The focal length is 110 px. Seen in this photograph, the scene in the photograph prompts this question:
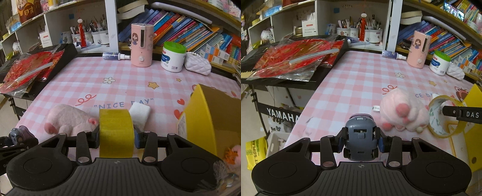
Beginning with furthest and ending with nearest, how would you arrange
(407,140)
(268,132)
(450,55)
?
1. (268,132)
2. (450,55)
3. (407,140)

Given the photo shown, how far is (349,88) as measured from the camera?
314 mm

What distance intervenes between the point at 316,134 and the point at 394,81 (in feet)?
0.921

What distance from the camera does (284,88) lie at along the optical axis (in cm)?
87.4

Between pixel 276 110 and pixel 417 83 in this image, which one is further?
pixel 276 110

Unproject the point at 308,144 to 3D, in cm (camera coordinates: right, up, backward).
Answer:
(-4.5, -3.3, -8.2)

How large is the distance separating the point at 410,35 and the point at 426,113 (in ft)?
1.696

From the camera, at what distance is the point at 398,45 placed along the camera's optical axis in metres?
0.545

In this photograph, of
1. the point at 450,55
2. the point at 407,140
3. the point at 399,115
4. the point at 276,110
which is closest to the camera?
the point at 399,115

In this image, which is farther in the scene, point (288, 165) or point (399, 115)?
point (399, 115)

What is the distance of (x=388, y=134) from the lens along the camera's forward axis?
0.733 ft

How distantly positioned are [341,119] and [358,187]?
203 mm

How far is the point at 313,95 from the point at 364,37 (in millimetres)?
380

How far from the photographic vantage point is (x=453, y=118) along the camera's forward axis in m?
0.261

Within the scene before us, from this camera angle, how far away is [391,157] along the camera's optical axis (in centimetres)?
6.8

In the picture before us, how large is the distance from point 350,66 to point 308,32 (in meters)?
0.451

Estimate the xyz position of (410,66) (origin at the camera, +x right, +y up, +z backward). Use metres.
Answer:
(0.220, 0.172, -0.461)

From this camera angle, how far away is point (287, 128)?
0.880 meters

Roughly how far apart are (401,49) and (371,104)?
15.80 inches

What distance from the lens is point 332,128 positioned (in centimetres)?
22.4

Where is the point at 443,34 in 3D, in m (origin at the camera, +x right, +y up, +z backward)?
(0.477, 0.406, -0.430)

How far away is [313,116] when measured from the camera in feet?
0.787
